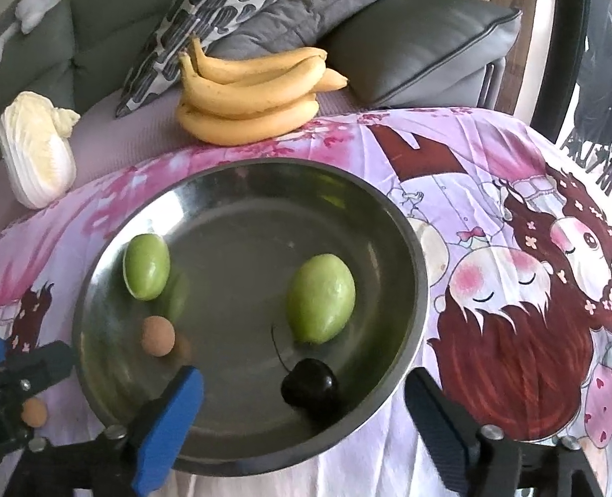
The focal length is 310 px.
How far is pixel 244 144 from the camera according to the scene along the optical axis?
34.4cm

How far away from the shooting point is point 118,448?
0.179ft

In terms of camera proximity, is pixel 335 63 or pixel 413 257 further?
pixel 335 63

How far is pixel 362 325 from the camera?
7.13 inches

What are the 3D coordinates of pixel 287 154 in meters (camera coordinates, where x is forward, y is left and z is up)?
(0.311, 0.019, 0.099)

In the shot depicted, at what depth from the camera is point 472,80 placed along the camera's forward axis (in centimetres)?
38.7

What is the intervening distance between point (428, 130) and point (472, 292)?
233mm

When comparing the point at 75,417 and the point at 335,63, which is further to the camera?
the point at 335,63

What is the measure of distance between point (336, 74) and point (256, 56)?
0.166 metres

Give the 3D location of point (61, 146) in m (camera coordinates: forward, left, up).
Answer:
(0.330, 0.358, 0.167)

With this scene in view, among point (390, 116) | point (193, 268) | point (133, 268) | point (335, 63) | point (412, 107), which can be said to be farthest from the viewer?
point (335, 63)

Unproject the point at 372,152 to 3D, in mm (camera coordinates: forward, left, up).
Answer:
(307, -69, 102)

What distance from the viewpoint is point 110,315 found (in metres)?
0.193

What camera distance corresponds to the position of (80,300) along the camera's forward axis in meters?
0.178

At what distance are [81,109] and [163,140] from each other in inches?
28.89

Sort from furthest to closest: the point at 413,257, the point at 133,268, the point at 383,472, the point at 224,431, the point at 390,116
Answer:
the point at 390,116
the point at 133,268
the point at 413,257
the point at 224,431
the point at 383,472

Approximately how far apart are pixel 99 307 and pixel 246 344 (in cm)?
11.9

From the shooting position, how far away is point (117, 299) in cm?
20.4

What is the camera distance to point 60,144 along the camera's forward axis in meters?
0.327

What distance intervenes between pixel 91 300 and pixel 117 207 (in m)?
0.139

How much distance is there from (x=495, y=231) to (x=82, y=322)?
0.328 m

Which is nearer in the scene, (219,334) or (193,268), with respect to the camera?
(219,334)

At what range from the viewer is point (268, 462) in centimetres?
10.7
